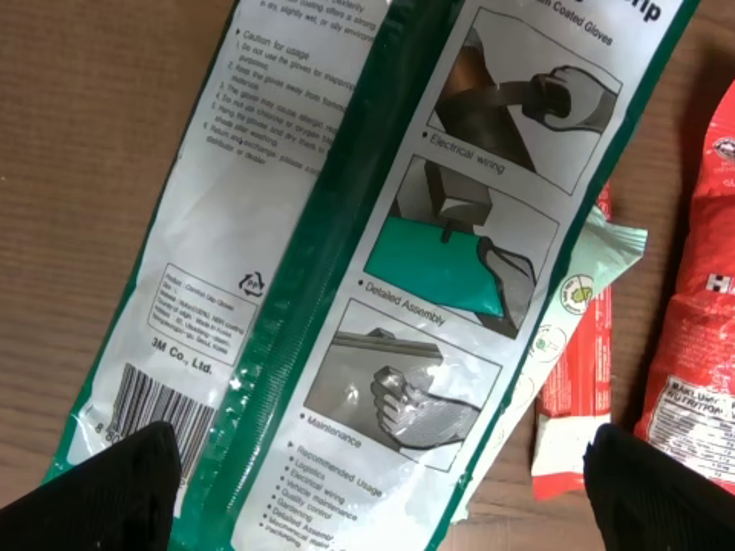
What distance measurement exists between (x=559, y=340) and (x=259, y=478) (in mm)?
108

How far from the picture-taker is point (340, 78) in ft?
0.49

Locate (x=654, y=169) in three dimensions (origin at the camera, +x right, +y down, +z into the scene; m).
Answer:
(0.108, -0.040, 0.184)

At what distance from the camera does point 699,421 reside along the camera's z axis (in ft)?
0.55

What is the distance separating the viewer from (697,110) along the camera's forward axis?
7.14 inches

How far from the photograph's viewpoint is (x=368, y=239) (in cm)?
15.1

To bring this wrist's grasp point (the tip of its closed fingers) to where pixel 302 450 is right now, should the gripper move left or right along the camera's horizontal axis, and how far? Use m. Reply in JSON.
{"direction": "left", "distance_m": 0.022}

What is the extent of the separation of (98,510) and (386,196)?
0.347ft

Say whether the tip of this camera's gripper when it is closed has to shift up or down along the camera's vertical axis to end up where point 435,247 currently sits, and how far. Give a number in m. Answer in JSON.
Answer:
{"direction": "up", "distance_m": 0.042}

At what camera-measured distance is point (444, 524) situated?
0.16 meters

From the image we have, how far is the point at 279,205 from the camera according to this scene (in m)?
0.16

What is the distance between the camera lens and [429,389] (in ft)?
0.50

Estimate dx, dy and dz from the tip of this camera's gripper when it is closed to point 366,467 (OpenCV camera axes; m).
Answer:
(-0.001, 0.027, 0.062)

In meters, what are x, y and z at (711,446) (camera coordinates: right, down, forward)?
(0.118, 0.059, 0.166)

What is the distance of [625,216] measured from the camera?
0.18 meters

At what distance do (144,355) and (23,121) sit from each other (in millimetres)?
91

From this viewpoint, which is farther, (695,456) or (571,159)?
(695,456)

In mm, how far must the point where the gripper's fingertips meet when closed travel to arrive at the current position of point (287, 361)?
68

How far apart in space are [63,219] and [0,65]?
55 mm

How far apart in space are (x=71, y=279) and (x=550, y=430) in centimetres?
18.3

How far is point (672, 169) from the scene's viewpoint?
18.4 centimetres

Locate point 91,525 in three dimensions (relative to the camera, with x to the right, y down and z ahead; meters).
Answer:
(-0.039, 0.036, 0.071)

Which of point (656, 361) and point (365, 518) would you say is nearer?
point (365, 518)

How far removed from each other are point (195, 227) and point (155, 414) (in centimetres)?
6.4

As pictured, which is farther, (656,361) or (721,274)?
(656,361)
